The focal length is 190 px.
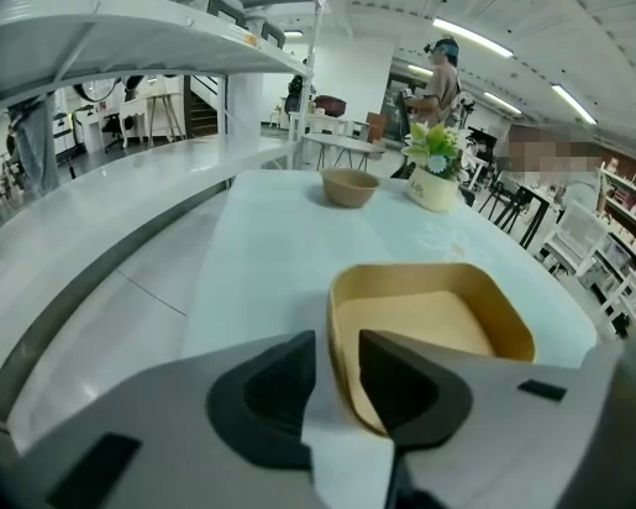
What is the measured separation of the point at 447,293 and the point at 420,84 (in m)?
6.087

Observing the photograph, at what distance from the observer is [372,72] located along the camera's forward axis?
114.49 inches

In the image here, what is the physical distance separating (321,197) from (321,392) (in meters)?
0.309

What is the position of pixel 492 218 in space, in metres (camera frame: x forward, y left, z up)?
(2.360, -2.945, 0.585)

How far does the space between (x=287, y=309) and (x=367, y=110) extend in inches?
191.42

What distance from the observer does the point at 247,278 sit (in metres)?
0.178

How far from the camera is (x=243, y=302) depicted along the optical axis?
0.158 meters

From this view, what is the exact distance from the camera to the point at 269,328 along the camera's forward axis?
144 millimetres

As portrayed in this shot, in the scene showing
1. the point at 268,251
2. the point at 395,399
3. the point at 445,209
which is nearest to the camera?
the point at 395,399

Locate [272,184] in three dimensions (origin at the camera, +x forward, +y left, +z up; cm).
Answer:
(35.7, 9.4, 13.9)

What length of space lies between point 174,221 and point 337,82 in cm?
449.3

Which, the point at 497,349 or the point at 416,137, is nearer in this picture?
the point at 497,349

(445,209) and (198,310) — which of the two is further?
(445,209)

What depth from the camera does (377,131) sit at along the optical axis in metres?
3.560

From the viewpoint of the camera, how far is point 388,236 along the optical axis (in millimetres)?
270

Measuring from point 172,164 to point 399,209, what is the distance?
0.673m

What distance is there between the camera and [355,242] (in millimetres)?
248

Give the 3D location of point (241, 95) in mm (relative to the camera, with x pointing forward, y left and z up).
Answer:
(956, 533, 1037)

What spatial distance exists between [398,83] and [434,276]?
5839 mm

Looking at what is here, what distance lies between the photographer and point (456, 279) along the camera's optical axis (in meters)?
0.154

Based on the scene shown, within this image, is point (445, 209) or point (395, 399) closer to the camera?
point (395, 399)

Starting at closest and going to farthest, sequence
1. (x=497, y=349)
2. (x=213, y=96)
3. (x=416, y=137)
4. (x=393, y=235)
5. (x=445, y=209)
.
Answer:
(x=497, y=349), (x=393, y=235), (x=416, y=137), (x=445, y=209), (x=213, y=96)

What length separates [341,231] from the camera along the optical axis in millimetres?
263
